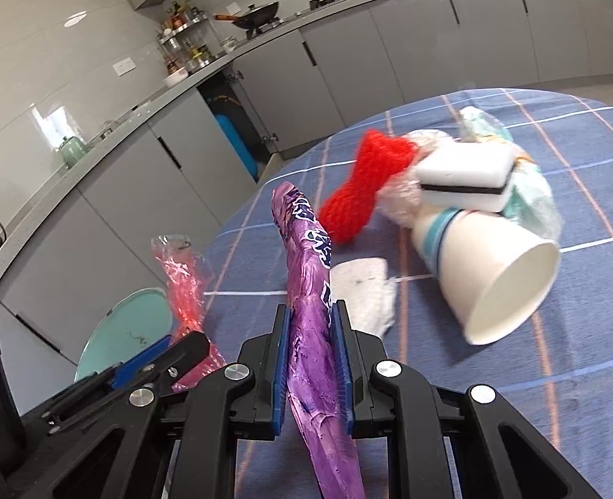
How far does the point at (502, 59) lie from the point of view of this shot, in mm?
About 1189 mm

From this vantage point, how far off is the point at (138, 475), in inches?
About 1.7 in

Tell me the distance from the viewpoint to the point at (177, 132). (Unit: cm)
About 108.8 cm

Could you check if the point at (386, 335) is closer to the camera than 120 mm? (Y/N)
N

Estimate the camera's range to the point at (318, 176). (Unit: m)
About 0.372 m

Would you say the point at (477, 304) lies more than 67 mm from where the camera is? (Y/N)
Y

